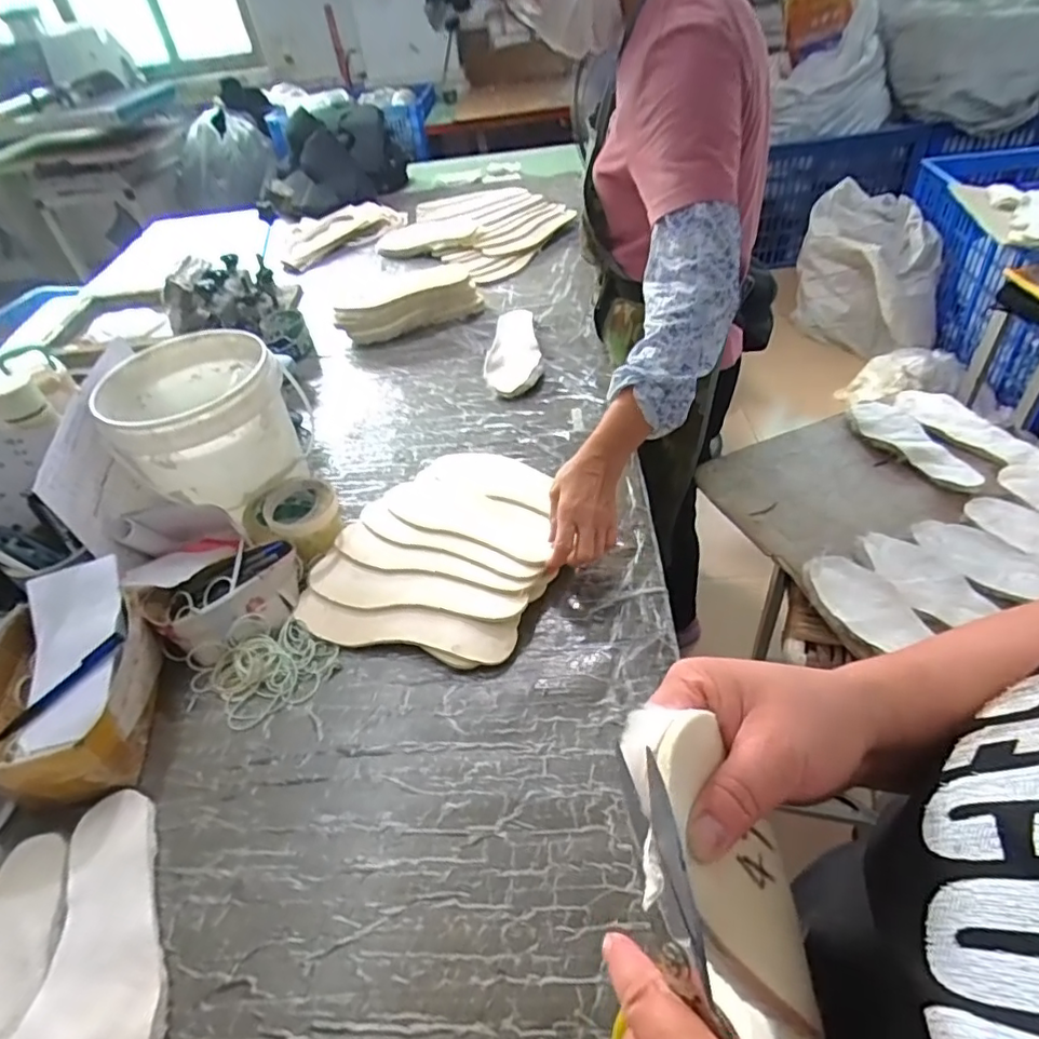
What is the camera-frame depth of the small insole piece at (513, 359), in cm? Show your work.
Edges: (512, 310), (512, 399)
Actual span across the view ~ 15.2 cm
Apparent span = 399 - 310 = 89 px
Focal length ~ 620 px
Distance from the camera = focal length * actual span / apparent span = 620 * 15.2 / 89 = 105.9 cm
